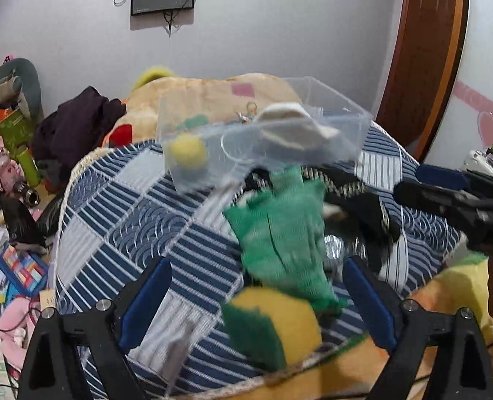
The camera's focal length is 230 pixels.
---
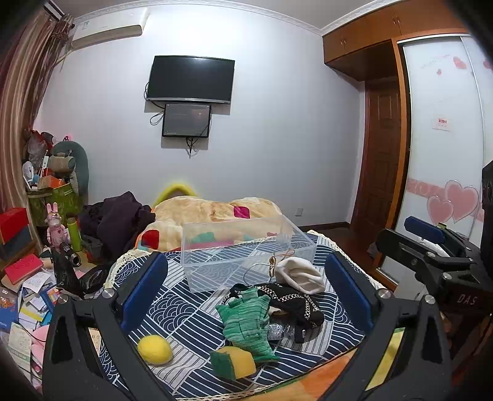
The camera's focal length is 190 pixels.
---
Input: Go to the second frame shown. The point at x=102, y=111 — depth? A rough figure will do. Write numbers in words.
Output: one hundred seventeen centimetres
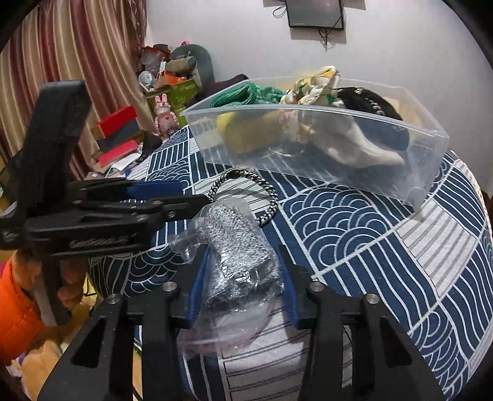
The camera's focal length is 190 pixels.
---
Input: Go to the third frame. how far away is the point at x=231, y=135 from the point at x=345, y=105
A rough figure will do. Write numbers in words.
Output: eleven centimetres
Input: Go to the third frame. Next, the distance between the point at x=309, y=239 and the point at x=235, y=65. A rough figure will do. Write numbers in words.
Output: one hundred seventy-two centimetres
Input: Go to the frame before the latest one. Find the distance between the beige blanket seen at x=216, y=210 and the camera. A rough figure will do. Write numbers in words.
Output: ninety-one centimetres
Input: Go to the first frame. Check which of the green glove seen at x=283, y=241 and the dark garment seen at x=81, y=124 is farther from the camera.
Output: the dark garment
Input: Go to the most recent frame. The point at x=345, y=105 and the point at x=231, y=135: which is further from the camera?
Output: the point at x=231, y=135
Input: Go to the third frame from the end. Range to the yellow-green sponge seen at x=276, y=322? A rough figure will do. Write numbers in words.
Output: nine centimetres
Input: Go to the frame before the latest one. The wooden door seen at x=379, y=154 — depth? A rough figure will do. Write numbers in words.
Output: one hundred seventy-nine centimetres
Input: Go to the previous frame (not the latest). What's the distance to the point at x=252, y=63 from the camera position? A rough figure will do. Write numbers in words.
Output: one hundred forty-seven centimetres
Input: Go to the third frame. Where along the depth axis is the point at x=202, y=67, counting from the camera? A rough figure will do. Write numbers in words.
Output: one hundred thirty-two centimetres
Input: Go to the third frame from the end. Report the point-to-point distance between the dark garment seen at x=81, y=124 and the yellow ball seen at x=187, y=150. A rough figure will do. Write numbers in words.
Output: fifty-five centimetres
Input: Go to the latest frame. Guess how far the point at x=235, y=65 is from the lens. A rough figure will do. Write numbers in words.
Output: one hundred thirty-two centimetres
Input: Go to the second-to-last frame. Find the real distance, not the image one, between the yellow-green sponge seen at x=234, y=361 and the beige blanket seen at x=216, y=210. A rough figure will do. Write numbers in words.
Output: seventy-nine centimetres
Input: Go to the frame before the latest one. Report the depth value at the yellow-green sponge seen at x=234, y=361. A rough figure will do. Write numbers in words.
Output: fourteen centimetres
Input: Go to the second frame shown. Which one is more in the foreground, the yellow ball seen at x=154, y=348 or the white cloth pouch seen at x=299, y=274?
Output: the yellow ball
